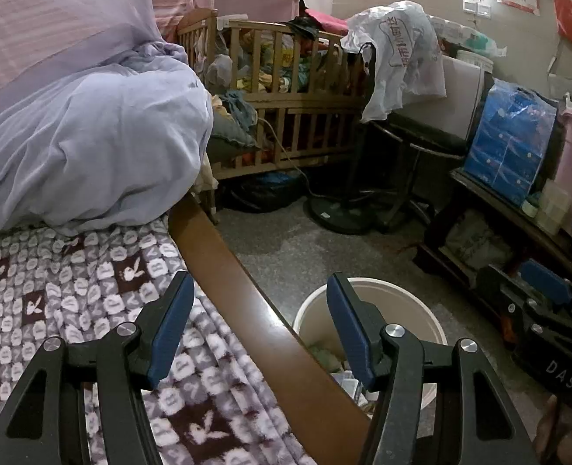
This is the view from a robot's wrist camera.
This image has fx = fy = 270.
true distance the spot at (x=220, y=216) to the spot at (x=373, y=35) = 96.5 cm.
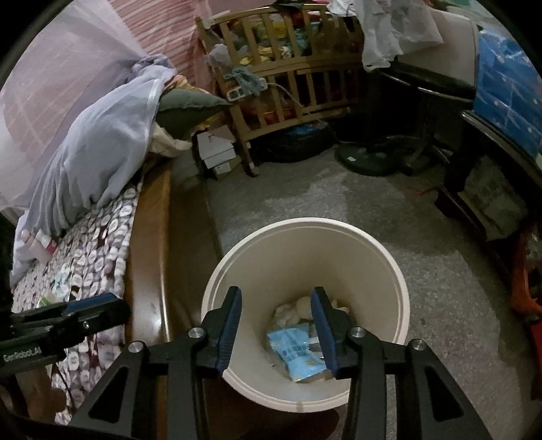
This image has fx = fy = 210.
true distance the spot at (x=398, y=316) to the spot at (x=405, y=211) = 65.8 cm.
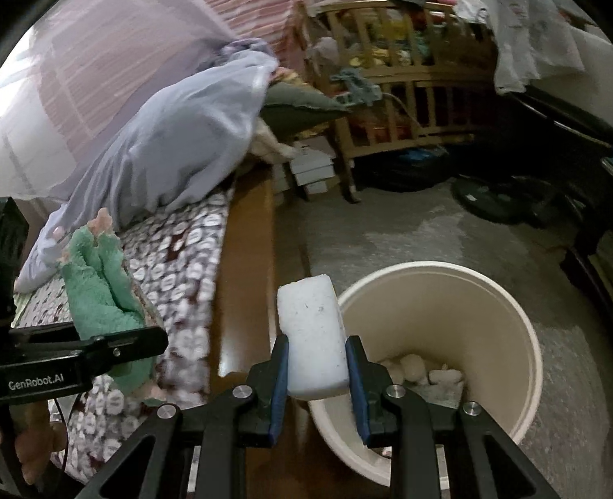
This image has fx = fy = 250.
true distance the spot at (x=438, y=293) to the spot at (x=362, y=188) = 85.3 cm.
